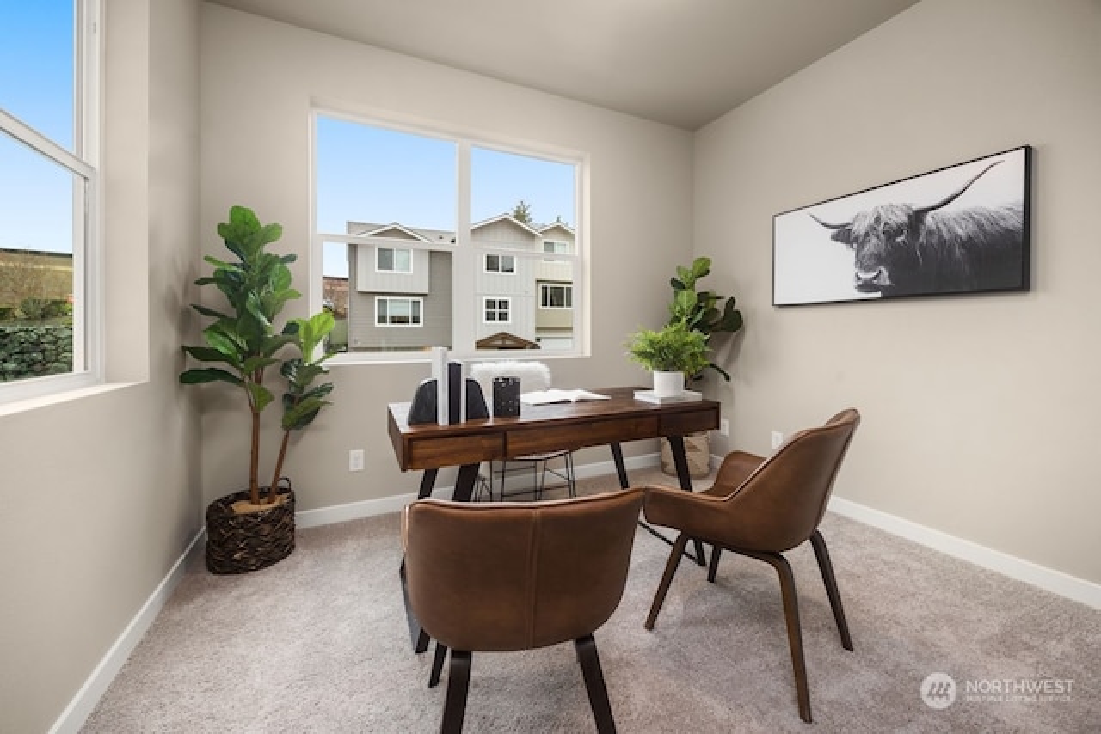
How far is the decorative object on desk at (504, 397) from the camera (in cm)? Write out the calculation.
Edge pixels: (506, 376), (506, 418)
True size ≈ 17.0 cm
Size in the image = 418 - 376 = 42 px
Focal length ≈ 450 px
Distance from the camera = focal length · true size / size in the image = 450 · 17.0 / 42 = 182.1 cm
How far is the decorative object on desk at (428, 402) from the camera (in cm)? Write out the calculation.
Edge pixels: (407, 414), (488, 408)
True size ≈ 30.3 cm
Size in the image = √((488 - 407)² + (414 - 408)²) = 81 px
Distance from the camera = focal length · true size / size in the image = 450 · 30.3 / 81 = 168.3 cm
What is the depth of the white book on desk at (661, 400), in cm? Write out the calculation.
Edge pixels: (633, 397), (703, 398)
True size ≈ 33.6 cm
Size in the image = √((703 - 633)² + (398 - 397)²) = 70 px
Distance from the camera = focal length · true size / size in the image = 450 · 33.6 / 70 = 216.0 cm
